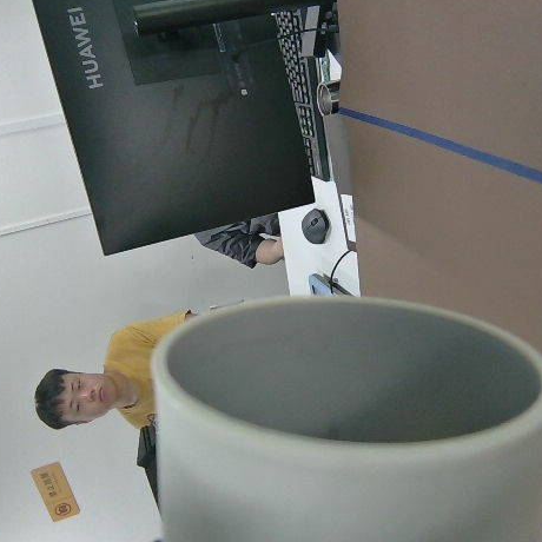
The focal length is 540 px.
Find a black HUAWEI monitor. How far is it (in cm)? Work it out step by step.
Location: (183, 124)
Edge pixels: (65, 116), (281, 60)
Span in pixels = sqrt((281 - 65)^2 + (116 - 60)^2) = 223 px
Real span ≈ 31.3 cm
Depth = focal length * real span / span in pixels = 540 * 31.3 / 223 = 75.8 cm
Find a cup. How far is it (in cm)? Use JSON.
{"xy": [324, 418], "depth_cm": 15.2}
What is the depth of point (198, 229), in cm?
76.3
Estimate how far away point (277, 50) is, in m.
0.794
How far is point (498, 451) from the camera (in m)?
0.087
